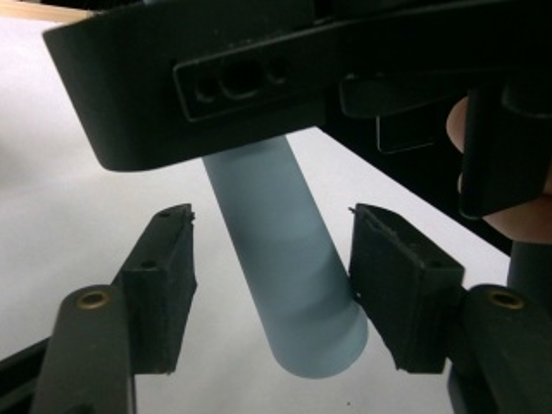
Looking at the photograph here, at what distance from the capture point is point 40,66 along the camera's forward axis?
0.282m

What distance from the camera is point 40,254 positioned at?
0.539 feet

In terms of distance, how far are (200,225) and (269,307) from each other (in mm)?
148

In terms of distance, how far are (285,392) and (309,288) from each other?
106 mm

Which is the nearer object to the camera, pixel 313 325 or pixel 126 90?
pixel 126 90

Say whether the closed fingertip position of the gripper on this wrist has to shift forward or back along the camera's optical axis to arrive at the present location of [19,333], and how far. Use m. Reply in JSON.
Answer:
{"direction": "forward", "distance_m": 0.022}

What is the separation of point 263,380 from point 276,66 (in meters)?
0.153

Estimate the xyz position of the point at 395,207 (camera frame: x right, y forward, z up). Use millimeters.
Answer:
(120, 390, -1)

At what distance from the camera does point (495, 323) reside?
2.53 inches

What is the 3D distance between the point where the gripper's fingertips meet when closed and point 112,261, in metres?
0.107

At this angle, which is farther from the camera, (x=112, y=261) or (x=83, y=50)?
(x=112, y=261)

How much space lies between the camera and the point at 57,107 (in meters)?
0.253

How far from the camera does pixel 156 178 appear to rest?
0.247m

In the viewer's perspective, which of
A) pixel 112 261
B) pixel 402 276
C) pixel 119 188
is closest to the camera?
pixel 402 276

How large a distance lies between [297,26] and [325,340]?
0.072m

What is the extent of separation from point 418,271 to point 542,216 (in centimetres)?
6.1

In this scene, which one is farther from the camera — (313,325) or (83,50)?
(313,325)

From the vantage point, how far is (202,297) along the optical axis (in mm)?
193

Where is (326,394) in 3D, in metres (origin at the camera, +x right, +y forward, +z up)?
(0.025, 0.185, -0.092)

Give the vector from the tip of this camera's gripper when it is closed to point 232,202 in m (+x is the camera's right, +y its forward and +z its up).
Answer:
(-0.010, -0.026, 0.009)

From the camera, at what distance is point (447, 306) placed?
0.076m

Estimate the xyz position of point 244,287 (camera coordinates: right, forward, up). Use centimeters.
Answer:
(-1.9, 21.3, -4.6)

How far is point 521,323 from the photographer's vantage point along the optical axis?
65mm

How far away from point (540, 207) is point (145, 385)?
0.149 metres

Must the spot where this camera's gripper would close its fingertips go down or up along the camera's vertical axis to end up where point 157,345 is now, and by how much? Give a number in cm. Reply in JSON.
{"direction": "down", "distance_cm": 2.1}

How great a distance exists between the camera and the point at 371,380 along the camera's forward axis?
206mm

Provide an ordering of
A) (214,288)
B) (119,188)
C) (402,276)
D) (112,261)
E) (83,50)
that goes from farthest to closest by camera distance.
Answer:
(119,188)
(214,288)
(112,261)
(402,276)
(83,50)
